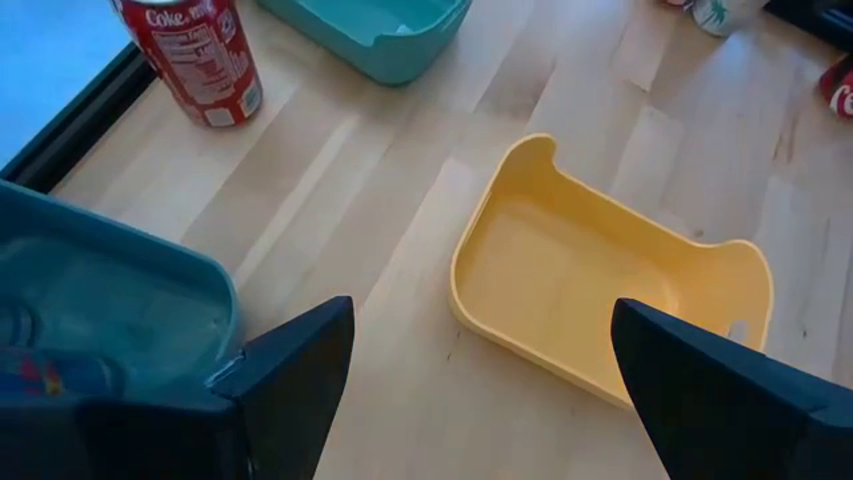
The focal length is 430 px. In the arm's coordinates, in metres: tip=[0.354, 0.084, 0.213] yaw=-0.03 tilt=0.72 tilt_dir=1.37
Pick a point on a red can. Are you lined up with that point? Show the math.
Red can: pixel (185, 56)
Spot straight below the gripper: (402, 376)
Error right in the image ≈ -0.147 m
Error up in the image ≈ 0.183 m
Image right, in the arm's axes = (cos(yaw), sin(yaw)) = (cos(-0.03), sin(-0.03)) = (1.000, -0.030)
Image up, in the arm's axes = (-sin(yaw), cos(yaw)) = (0.030, 1.000)
Move = error right * image right + error up * image up = -0.147 * (1.000, -0.030) + 0.183 * (0.030, 1.000) = (-0.142, 0.187) m
Goal = tip + move = (0.354, 0.084) + (-0.142, 0.187) = (0.212, 0.271) m
Distance to move = sqrt((-0.142)^2 + 0.187^2) = 0.235 m
Lined up (within 0.02 m)? 0.235 >= 0.02, so no
